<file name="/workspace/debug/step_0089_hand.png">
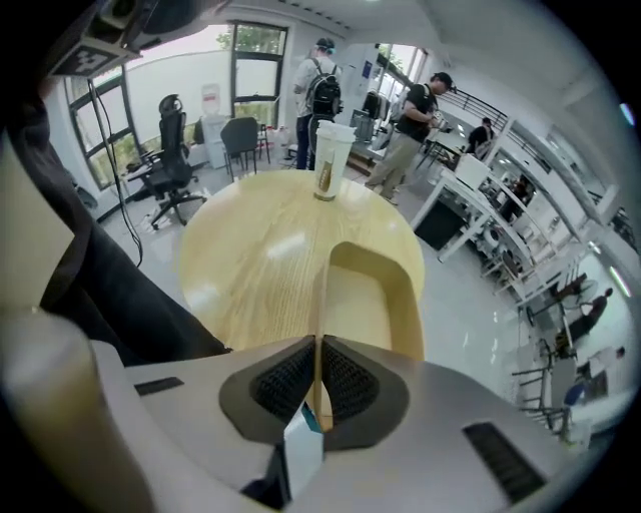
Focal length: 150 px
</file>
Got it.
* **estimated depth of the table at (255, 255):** 10.7 in
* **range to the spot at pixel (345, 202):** 16.5 in
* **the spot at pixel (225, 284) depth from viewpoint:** 9.0 in
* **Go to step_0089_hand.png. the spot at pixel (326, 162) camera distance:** 12.2 in
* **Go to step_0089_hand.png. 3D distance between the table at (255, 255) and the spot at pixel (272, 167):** 94.1 in
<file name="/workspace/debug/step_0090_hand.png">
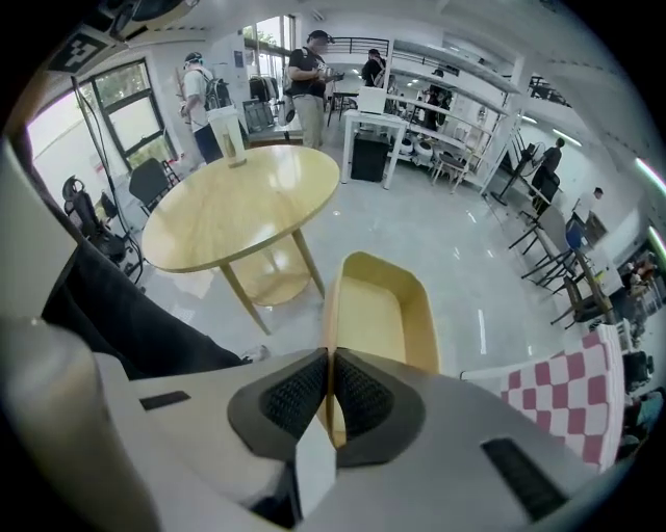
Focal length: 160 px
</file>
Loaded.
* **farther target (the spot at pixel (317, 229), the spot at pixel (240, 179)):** The spot at pixel (317, 229)
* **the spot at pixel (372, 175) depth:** 67.3 in
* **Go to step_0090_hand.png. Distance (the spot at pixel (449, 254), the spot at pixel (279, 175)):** 57.8 in
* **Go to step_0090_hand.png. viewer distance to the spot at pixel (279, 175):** 14.8 in
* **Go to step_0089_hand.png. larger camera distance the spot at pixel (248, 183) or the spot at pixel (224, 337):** The spot at pixel (248, 183)
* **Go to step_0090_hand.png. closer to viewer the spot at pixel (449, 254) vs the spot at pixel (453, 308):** The spot at pixel (453, 308)
